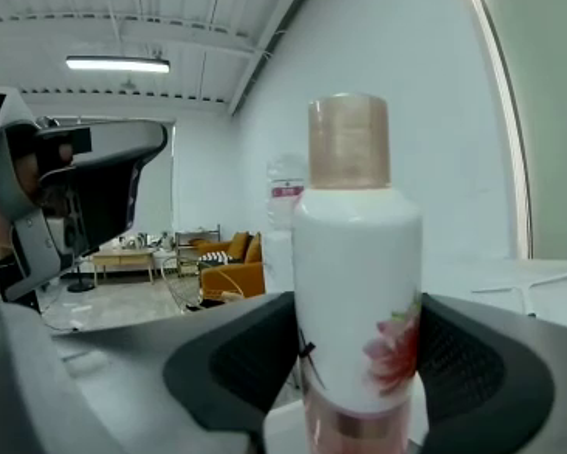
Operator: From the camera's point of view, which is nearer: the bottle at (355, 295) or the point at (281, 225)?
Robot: bottle at (355, 295)
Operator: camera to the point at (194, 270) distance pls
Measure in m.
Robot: 3.664
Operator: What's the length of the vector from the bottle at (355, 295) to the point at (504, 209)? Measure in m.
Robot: 0.668
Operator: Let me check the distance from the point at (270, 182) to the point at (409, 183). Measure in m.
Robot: 0.888
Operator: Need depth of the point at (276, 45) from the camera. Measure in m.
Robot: 2.066
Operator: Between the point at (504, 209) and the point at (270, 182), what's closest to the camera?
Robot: point at (504, 209)
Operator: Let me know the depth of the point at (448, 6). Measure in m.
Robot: 0.430
